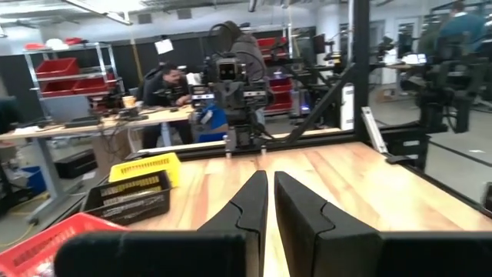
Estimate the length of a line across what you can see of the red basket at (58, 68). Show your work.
True size ~ 63.9 cm
Edge pixels: (35, 70), (78, 65)
Size in pixels = sqrt((78 - 35)**2 + (70 - 65)**2) = 43 px
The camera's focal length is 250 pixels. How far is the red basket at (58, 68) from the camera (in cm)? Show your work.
Depth = focal length * true size / size in pixels = 250 * 63.9 / 43 = 371.5 cm
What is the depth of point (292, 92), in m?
4.47
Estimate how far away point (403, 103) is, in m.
4.30
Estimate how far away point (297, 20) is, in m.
4.32
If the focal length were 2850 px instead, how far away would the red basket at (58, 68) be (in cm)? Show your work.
Depth = focal length * true size / size in pixels = 2850 * 63.9 / 43 = 4235.2 cm
